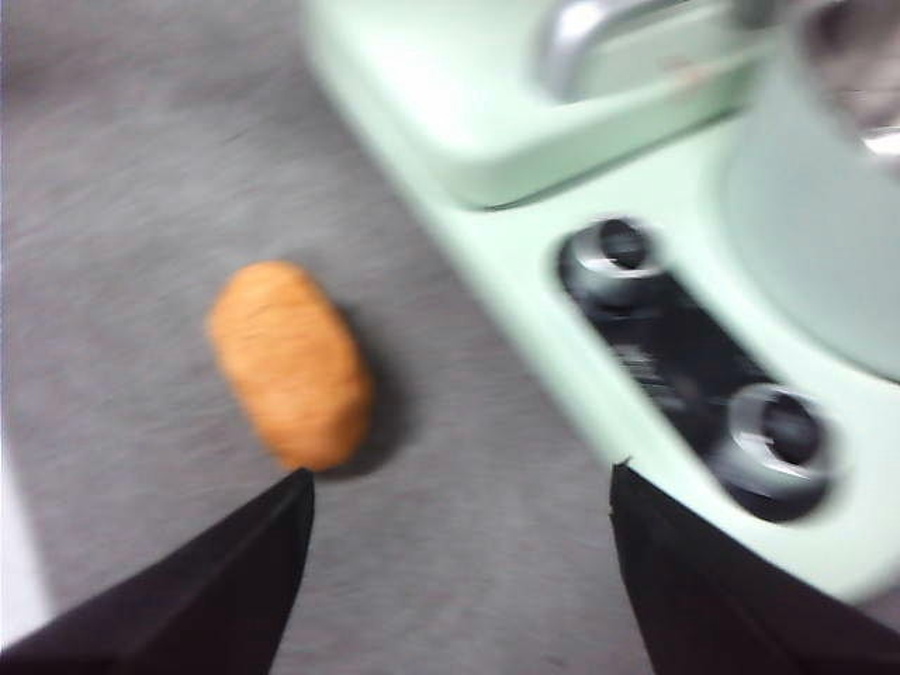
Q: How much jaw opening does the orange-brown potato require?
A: about 5.2 centimetres
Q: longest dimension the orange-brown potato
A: about 9.4 centimetres
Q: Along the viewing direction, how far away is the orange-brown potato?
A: about 24.9 centimetres
